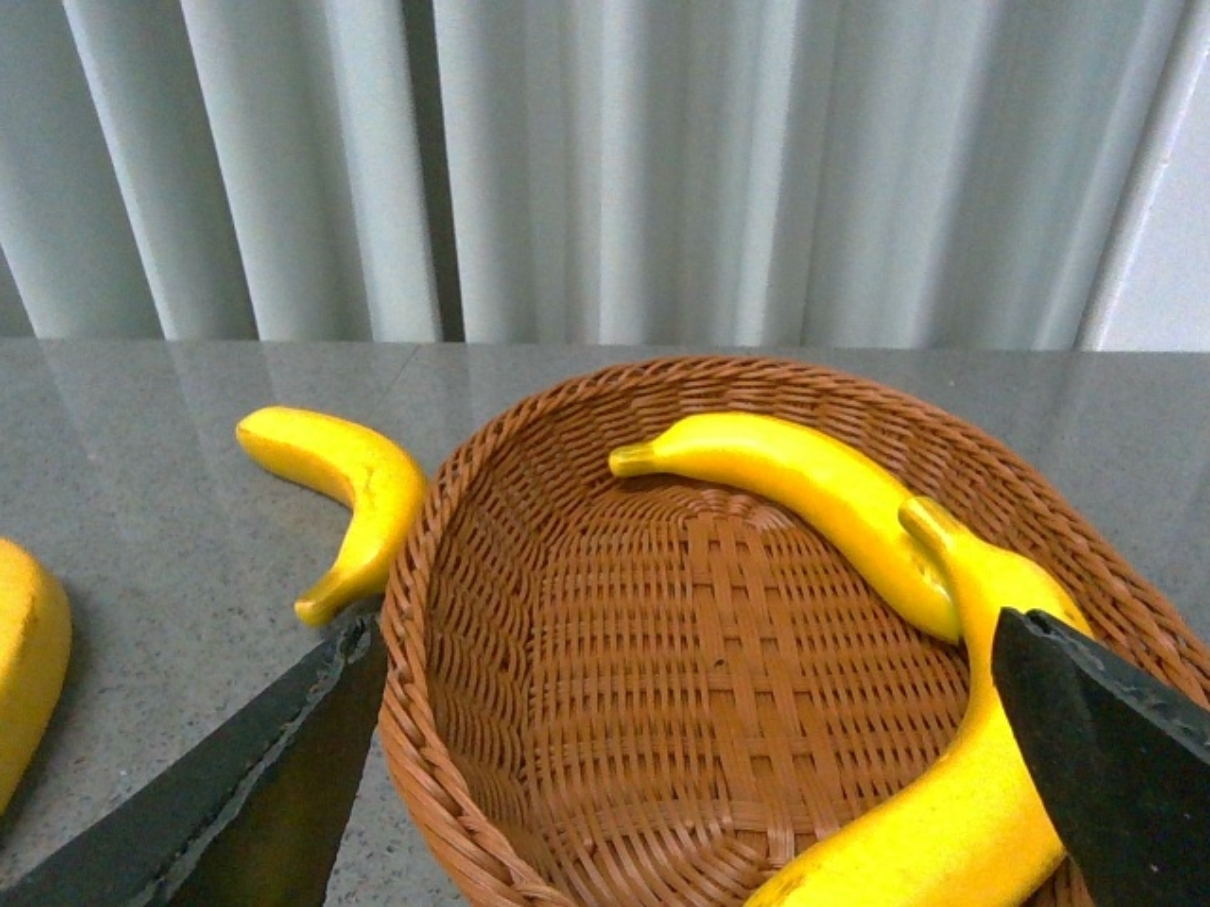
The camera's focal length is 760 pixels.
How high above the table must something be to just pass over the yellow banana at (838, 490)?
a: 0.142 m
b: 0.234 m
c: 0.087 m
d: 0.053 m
d
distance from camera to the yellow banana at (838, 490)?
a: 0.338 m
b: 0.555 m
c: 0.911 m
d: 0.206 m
a
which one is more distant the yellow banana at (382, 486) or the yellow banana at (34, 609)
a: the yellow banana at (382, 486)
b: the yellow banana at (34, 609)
a
